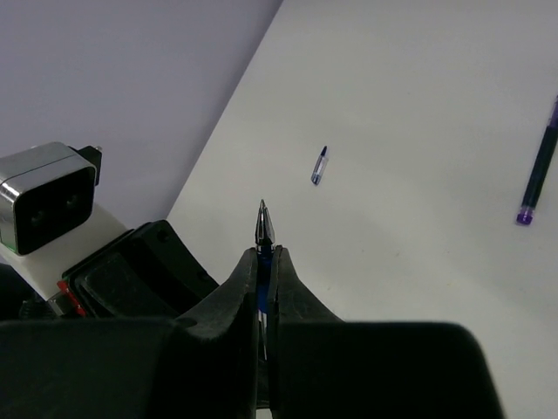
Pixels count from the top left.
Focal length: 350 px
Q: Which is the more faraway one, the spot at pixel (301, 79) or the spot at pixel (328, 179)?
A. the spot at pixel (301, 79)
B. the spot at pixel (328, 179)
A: A
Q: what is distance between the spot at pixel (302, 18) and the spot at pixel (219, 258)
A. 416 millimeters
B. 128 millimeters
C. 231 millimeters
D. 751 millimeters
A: A
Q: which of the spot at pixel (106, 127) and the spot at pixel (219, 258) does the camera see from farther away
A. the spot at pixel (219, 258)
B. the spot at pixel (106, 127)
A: B
